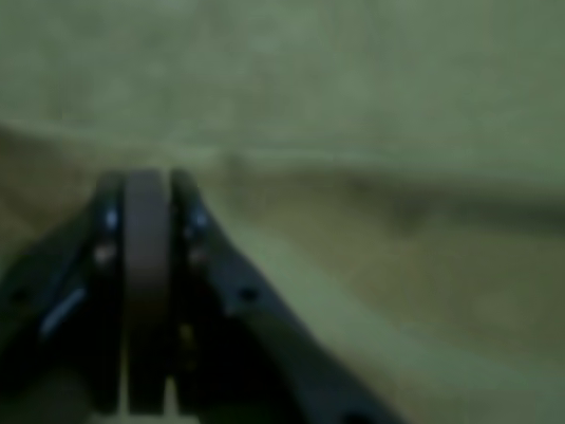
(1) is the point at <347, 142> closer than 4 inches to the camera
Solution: nope
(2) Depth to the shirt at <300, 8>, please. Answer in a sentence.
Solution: I'd estimate 6.4 inches.
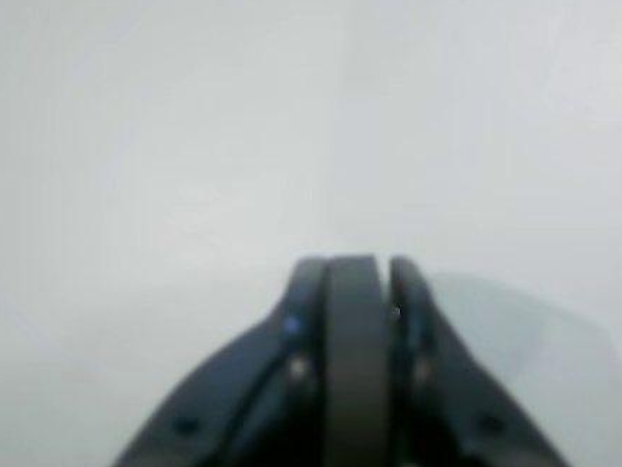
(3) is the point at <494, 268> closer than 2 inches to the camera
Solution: nope
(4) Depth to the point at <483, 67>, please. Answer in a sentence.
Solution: I'd estimate 4.7 inches.
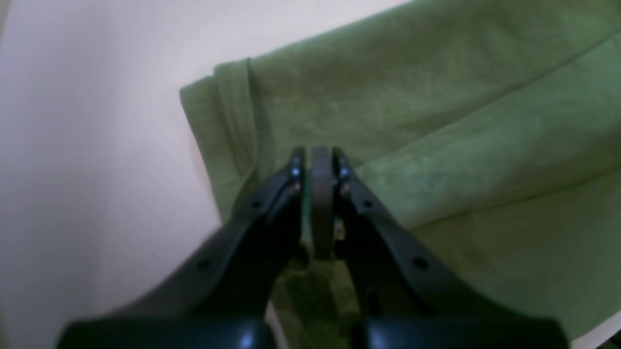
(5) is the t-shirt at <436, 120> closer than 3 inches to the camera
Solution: nope
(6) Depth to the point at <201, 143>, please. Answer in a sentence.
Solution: I'd estimate 5.8 inches.
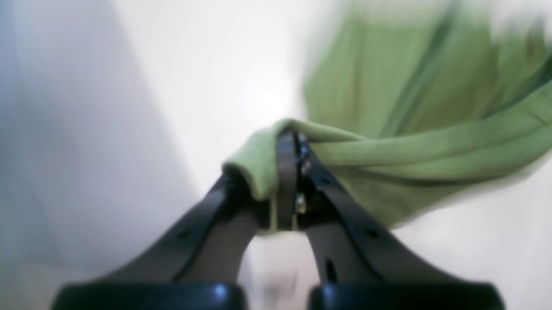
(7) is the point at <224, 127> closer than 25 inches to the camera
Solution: yep
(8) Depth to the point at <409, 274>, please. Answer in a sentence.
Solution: I'd estimate 2.1 inches.
